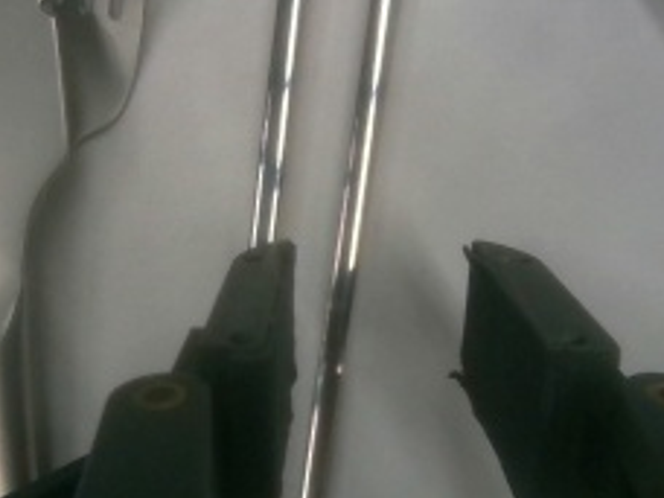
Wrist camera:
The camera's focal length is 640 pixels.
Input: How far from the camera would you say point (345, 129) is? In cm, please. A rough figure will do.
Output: 13 cm
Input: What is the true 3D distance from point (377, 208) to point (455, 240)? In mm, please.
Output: 17 mm
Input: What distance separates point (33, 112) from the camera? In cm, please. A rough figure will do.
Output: 11 cm
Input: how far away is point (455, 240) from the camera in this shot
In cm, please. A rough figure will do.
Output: 13 cm
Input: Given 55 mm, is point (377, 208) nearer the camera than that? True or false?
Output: False
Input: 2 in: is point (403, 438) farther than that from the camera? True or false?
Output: True
